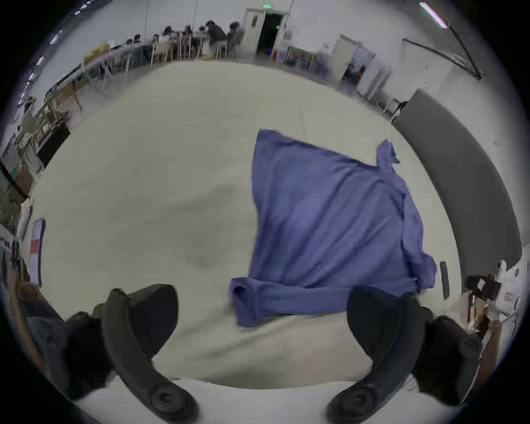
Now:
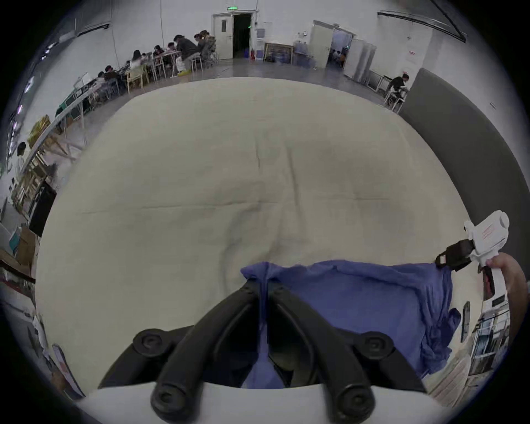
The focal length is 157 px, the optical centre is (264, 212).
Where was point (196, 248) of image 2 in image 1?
[245, 131]
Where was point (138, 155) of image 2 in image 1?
[197, 92]
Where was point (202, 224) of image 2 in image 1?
[249, 124]
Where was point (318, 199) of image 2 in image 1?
[315, 134]
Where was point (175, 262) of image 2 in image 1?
[230, 134]
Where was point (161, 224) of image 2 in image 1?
[221, 120]
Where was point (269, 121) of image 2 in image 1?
[289, 98]
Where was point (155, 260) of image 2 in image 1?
[215, 132]
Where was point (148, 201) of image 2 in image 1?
[210, 111]
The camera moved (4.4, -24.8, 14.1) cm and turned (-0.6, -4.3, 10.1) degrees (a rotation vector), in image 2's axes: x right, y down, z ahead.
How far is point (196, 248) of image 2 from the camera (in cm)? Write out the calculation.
Same point in image 1: (245, 131)
Lens distortion: too large to triangulate
Depth ≈ 21.5 cm
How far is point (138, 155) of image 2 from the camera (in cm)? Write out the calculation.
Same point in image 1: (197, 92)
Lens distortion: too large to triangulate
Depth ≈ 30.9 cm
